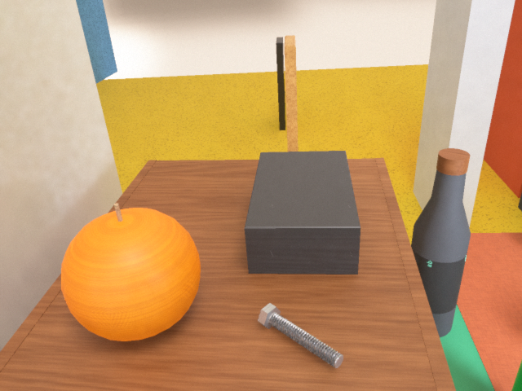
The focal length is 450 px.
**Question:** What margin of depth does the bottle at [444, 238] have over the bolt at [298, 335], in inches?
**Answer:** about 9.0 in

**Question:** What's the distance to the point at [459, 279] from the camera position, in inches?
**Answer:** about 19.9 in

**Question:** From where this photo was taken, how far away is the box at [303, 215], in inches?
**Answer:** about 11.7 in

**Question:** Depth-wise, which is further back, the point at [200, 90] or the point at [474, 174]?
**Answer:** the point at [200, 90]

**Question:** For the log: distance between the bolt at [298, 335] and the point at [456, 243], in inches?
**Answer:** about 11.7 in

